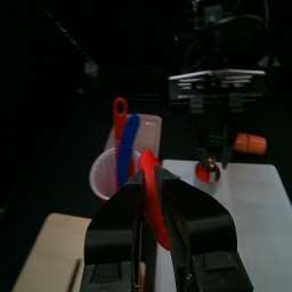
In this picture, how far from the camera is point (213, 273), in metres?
0.066 metres
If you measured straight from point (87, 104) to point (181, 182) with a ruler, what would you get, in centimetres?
72.6 centimetres
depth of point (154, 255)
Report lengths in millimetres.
374 millimetres
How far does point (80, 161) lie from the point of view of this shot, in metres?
0.563 metres
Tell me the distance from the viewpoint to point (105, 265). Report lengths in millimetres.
70 millimetres
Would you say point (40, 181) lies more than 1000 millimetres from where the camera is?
No
